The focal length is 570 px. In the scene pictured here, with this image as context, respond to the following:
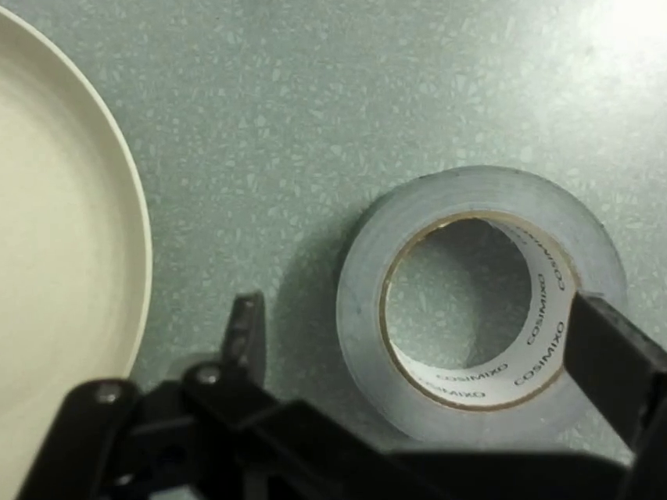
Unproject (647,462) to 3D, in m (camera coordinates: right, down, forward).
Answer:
(0.046, 0.031, 0.087)

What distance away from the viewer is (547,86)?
11.00 inches

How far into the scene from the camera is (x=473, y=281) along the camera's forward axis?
28.3 cm

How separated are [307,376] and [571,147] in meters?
0.17

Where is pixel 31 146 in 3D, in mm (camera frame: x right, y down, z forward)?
(-148, -51, 273)

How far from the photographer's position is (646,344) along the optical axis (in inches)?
5.21

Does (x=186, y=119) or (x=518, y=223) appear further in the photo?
(x=186, y=119)

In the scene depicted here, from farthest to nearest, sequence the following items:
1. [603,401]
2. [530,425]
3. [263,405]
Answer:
[530,425] > [603,401] > [263,405]

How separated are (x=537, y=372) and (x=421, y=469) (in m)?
0.17

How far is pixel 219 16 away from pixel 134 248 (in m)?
0.12

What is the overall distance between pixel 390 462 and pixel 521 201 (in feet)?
0.55

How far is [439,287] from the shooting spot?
283 millimetres

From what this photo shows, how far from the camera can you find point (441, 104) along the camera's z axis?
0.918 feet

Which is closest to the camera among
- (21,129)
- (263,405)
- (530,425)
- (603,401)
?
(263,405)

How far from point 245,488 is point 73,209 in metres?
0.22

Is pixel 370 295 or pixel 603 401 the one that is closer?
pixel 603 401

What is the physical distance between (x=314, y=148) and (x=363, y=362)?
0.11m

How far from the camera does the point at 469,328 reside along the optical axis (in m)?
0.28

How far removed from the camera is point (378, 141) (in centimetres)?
28.1

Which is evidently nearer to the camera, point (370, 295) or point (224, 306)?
point (370, 295)

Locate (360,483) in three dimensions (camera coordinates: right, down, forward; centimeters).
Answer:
(0.4, 3.3, 8.1)

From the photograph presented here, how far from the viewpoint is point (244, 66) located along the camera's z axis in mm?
278

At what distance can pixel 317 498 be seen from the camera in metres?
0.08
